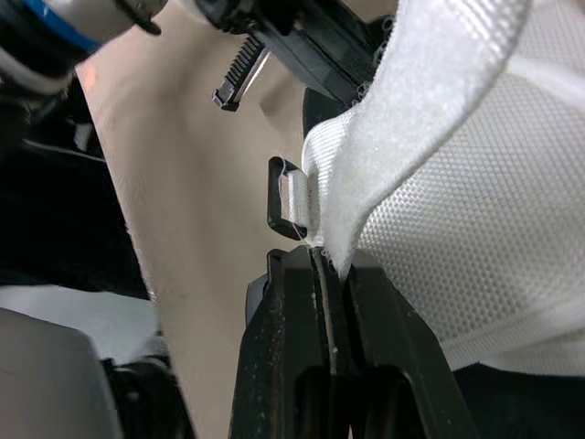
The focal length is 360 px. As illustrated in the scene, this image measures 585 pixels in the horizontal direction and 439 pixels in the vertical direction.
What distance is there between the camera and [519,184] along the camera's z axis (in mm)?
92

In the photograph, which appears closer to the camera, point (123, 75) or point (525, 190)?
point (525, 190)

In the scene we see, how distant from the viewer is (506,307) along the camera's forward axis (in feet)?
0.27

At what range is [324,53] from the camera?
15.0cm

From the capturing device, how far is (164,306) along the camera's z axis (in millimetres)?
258

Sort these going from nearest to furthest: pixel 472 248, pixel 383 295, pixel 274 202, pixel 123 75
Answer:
pixel 383 295 → pixel 472 248 → pixel 274 202 → pixel 123 75

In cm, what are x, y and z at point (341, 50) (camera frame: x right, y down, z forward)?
(2.0, -7.0, 14.6)

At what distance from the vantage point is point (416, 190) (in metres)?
0.10

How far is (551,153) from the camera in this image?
0.09m

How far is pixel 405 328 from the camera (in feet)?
0.20

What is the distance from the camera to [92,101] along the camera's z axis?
36.6 cm

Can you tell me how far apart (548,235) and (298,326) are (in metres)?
0.07

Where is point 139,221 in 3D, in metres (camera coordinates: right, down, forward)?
(-0.125, 0.000, 0.288)

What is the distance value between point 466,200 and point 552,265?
25mm

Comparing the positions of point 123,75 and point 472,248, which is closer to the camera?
point 472,248

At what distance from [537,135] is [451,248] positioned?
0.04m

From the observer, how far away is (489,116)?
0.10m

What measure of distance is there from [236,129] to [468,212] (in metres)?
0.19

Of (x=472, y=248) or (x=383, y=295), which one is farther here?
(x=472, y=248)

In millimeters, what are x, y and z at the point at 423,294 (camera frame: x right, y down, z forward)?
(34, 19, 93)

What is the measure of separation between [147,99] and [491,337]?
0.32m

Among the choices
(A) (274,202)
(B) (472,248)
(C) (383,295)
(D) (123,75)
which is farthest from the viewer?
(D) (123,75)
